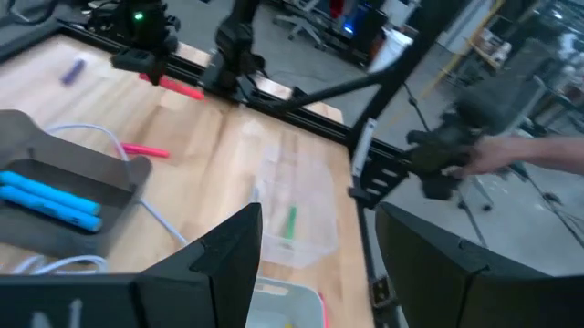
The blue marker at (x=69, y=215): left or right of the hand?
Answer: Left.
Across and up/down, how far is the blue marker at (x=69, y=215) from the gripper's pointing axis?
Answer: Left: 11.8 inches, down: 5.2 inches.
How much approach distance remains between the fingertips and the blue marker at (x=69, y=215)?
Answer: About 9.2 inches.
